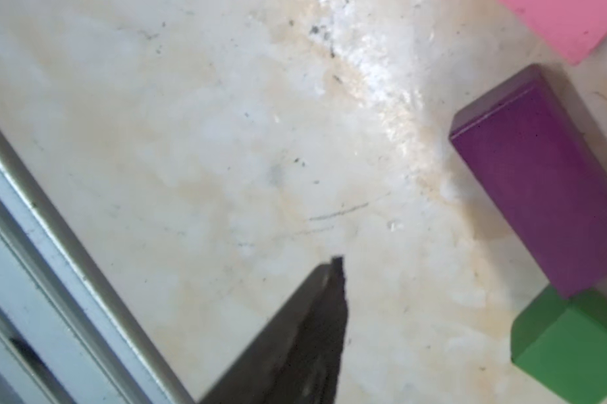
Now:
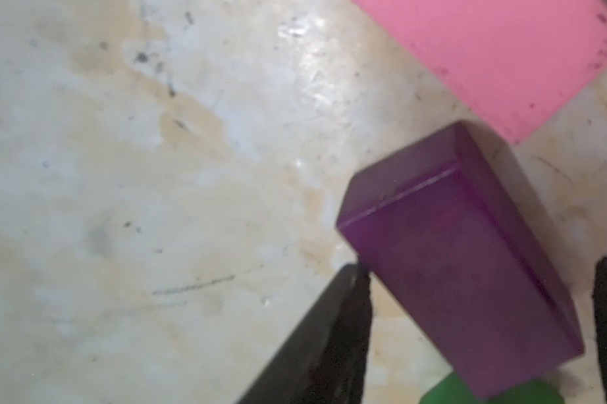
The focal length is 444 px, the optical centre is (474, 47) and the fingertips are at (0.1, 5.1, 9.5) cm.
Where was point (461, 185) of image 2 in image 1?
[537, 102]
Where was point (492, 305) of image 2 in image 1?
[567, 208]
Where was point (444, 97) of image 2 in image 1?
[520, 46]
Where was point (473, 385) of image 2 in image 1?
[557, 286]
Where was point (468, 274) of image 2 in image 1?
[546, 180]
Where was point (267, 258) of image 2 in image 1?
[393, 187]
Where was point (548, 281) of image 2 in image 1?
out of view
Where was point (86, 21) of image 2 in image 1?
[282, 6]
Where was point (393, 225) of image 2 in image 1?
[488, 137]
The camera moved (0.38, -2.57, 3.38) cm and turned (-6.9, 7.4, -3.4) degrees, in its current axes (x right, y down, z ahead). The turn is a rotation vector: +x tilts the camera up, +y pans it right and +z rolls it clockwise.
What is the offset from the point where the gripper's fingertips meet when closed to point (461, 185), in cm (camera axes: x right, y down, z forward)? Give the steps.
Same point in image 1: (537, 102)
Lens distortion: small
Without the rotation = (537, 102) rotated by (6.9, -7.4, 3.4) degrees = (477, 50)
Disparity in y = 50 - 185 = -135 px
Pixels from centre = 50 - 47 = 3 px
Depth = (focal length * move down - pixels from centre * move ahead) / disparity = (444 * (-2.57) - 3 * 3.38) / (-135) = (-1141.08 - 10.14) / (-135) = -1151.22 / (-135) = 8.5 cm
Right of the camera: about -0.3 cm
Down from the camera: about 2.5 cm
From the fingertips = (right, down, depth) - fingertips = (-0.3, 2.5, 8.5) - (0.1, 5.1, 9.5) = (-0.4, -2.6, -1.0) cm
Between the fingers? no
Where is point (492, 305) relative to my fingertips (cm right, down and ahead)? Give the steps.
Same point in image 1: (567, 208)
Lens distortion: small
Without the rotation = (567, 208) rotated by (6.9, -7.4, 3.4) degrees = (499, 151)
Disparity in y = 151 - 305 = -154 px
Pixels from centre = 151 - 47 = 104 px
Depth = (focal length * move down - pixels from centre * move ahead) / disparity = (444 * (-2.57) - 104 * 3.38) / (-154) = (-1141.08 - 351.52) / (-154) = -1492.6 / (-154) = 9.7 cm
Right of the camera: about 0.4 cm
Down from the camera: about 5.3 cm
From the fingertips = (right, down, depth) - fingertips = (0.4, 5.3, 9.7) - (0.1, 5.1, 9.5) = (0.3, 0.2, 0.2) cm
Between the fingers? yes
